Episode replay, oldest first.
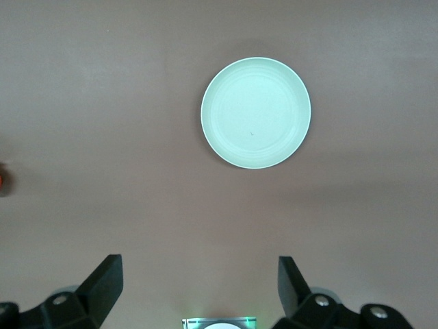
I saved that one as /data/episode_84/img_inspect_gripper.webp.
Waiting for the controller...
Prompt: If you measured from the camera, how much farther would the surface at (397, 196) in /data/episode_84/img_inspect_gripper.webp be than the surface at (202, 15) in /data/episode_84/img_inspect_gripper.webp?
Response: Approximately 0.081 metres.

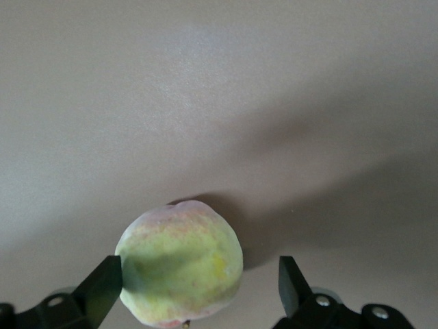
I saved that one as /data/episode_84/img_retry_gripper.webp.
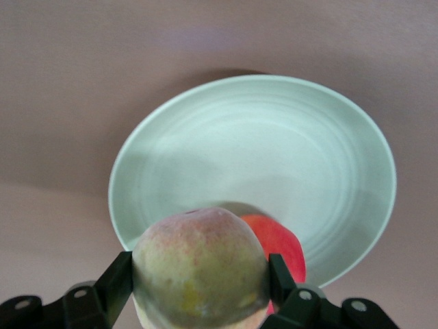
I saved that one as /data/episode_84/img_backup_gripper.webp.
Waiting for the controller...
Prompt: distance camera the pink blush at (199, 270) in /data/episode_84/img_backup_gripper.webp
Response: I'd estimate 0.127 metres.

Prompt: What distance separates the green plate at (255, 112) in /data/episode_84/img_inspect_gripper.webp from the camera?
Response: Estimated at 0.561 metres.

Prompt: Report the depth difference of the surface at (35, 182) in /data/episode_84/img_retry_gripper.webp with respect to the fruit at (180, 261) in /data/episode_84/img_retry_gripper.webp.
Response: Depth difference is 0.081 metres.

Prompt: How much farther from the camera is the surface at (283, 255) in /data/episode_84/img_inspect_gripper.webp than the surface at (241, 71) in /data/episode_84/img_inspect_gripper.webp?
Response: The surface at (283, 255) in /data/episode_84/img_inspect_gripper.webp sits 0.105 metres further back.

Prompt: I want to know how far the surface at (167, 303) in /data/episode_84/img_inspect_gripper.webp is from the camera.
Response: Looks like 0.681 metres.

